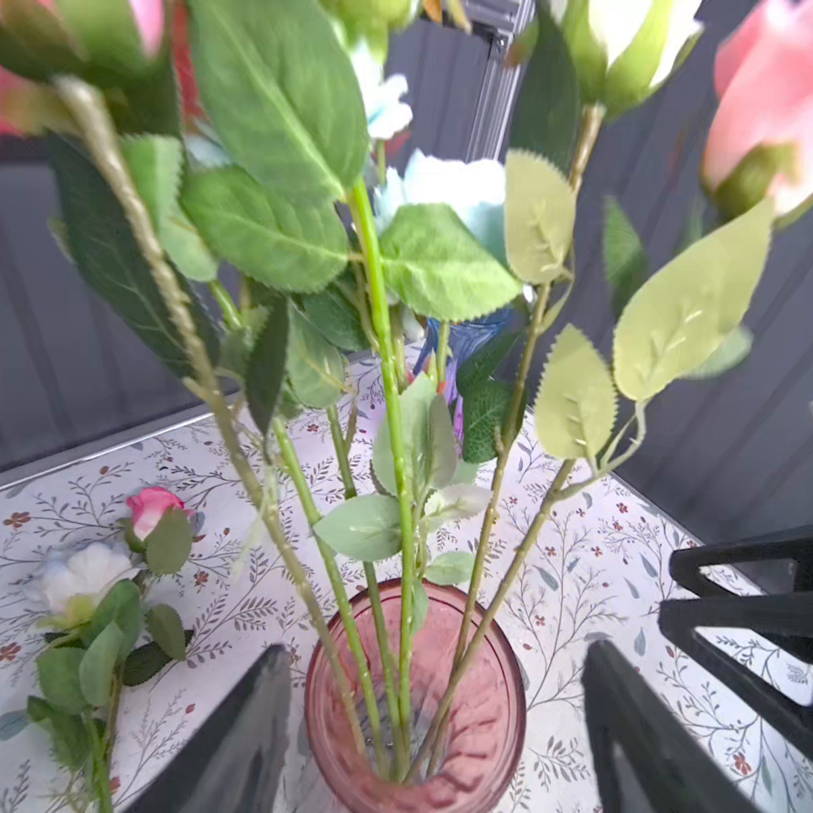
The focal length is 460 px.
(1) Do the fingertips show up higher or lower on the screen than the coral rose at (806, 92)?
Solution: The fingertips are lower in the shot.
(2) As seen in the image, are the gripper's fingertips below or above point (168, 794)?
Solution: In the image, the gripper's fingertips are above point (168, 794).
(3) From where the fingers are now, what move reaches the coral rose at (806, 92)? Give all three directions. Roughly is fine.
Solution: 3 inches to the right, 4 inches up and 2 inches forward to reach the coral rose at (806, 92).
